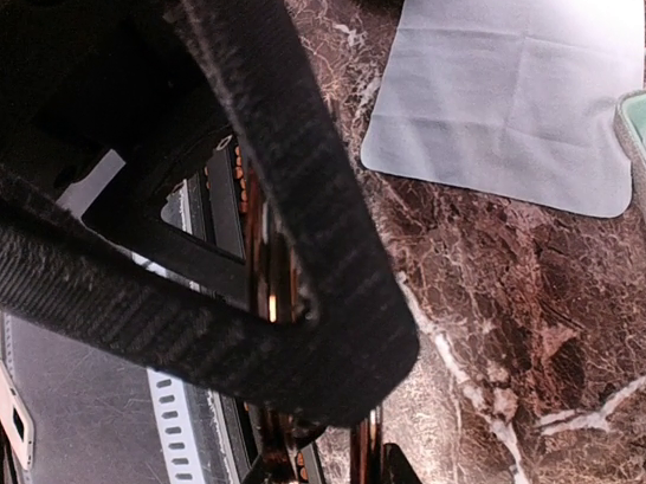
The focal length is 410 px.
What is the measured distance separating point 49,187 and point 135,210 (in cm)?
2.5

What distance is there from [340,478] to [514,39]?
0.238 metres

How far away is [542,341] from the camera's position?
147mm

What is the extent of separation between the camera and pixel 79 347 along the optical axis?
31.6 cm

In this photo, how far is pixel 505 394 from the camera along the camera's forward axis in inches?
5.92

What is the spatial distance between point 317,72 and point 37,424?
1.557ft

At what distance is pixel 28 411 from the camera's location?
1.240 ft

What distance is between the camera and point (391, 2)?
21.4 cm

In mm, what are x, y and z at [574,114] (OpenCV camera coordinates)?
(113, -59, 153)

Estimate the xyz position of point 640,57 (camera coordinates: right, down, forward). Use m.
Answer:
(0.149, -0.089, 0.137)

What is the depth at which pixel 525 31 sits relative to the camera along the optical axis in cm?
16.9

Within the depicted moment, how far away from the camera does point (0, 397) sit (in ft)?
1.382

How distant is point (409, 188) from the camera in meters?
0.189

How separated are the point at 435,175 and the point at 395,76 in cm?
6.3

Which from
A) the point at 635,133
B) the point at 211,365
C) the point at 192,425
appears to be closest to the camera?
the point at 211,365

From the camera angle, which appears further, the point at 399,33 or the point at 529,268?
the point at 399,33

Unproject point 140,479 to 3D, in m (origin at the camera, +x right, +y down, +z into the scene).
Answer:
(-0.141, 0.180, 0.251)

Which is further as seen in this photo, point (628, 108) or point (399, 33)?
point (399, 33)

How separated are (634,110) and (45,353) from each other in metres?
0.519

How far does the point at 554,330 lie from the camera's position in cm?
14.5

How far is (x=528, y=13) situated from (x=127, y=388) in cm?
35.8

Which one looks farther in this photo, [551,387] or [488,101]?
[488,101]

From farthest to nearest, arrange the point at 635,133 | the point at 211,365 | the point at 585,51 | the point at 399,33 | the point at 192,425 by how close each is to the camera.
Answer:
1. the point at 192,425
2. the point at 399,33
3. the point at 585,51
4. the point at 635,133
5. the point at 211,365
